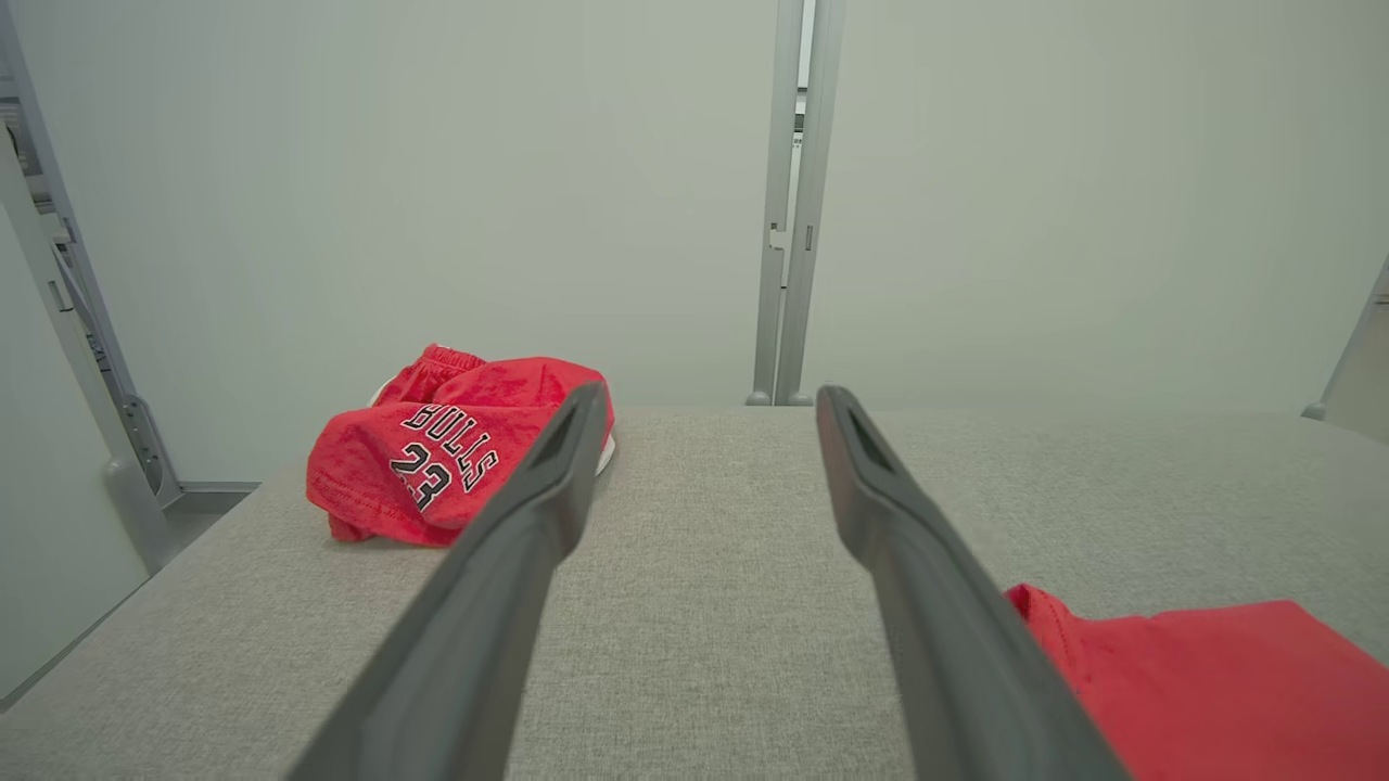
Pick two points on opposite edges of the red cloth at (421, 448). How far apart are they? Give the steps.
Physical span ≈ 15.1 cm
Edges: (339, 538), (502, 361)
Span in the image = √((502 − 339)² + (538 − 361)²) = 241 px
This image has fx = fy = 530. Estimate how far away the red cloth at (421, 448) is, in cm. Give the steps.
Depth = focal length × physical span / span in the image = 530 × 15.1 / 241 = 33.2 cm
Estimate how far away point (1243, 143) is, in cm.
72.2
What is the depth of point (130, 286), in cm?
74.9
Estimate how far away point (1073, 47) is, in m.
0.677
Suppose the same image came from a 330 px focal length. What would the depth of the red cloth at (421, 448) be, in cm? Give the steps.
Depth = focal length × physical span / span in the image = 330 × 15.1 / 241 = 20.7 cm
